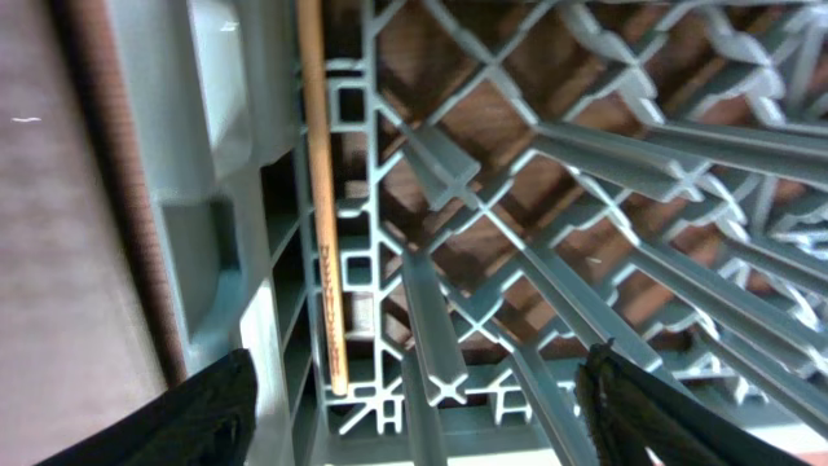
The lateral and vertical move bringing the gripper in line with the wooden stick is 3.3 cm left and 4.7 cm up.
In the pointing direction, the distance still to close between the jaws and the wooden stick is 7.6 cm.
